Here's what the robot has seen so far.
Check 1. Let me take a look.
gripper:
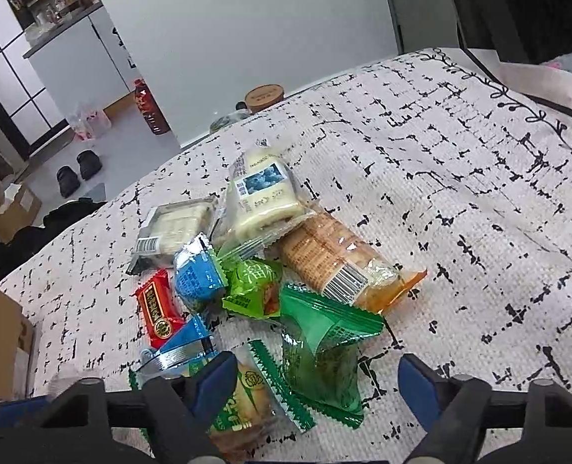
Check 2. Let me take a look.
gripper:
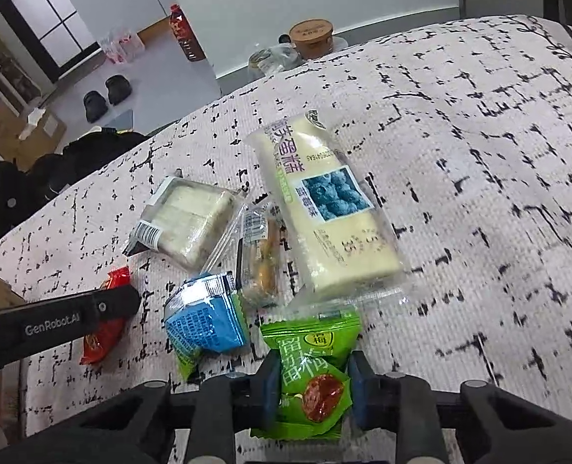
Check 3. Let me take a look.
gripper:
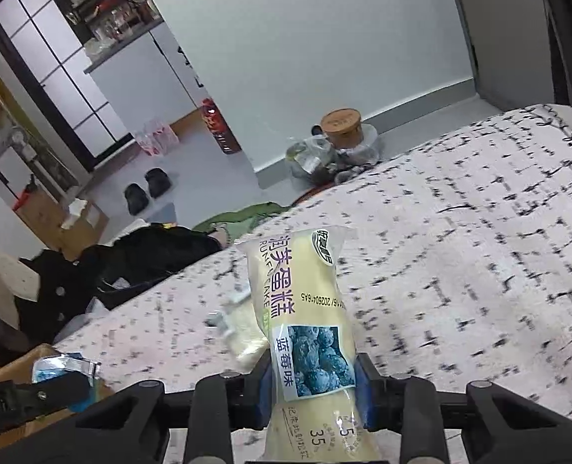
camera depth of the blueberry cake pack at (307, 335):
12.6 cm
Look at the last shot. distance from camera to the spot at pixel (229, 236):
128.2 cm
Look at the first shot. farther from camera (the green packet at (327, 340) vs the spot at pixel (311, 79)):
The spot at pixel (311, 79)
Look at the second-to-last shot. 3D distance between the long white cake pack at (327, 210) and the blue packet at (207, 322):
7.8 cm
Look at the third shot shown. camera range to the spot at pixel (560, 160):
25.2 cm
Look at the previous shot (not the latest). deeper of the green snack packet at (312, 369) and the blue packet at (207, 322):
The blue packet
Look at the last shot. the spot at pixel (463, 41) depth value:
114.4 cm
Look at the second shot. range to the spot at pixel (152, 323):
21.9 cm
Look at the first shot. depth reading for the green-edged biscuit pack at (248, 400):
16.6 cm
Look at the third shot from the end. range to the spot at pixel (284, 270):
22.7 cm
